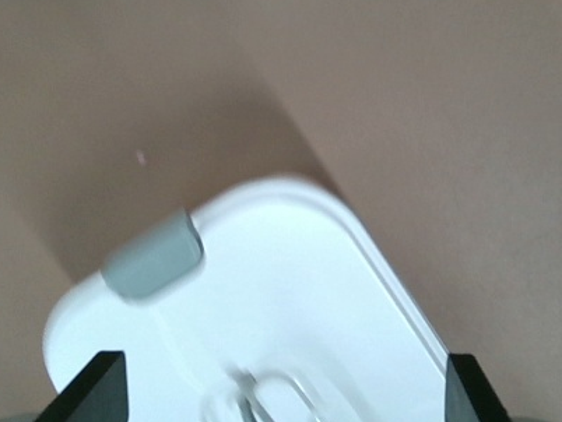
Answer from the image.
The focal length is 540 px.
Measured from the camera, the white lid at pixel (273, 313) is 0.343 metres away.
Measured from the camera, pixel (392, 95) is 0.437 metres away.
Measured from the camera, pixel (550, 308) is 0.484 metres away.
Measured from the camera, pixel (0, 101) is 0.463 metres away.
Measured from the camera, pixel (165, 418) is 0.371 metres away.
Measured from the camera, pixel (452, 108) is 0.436 metres away.
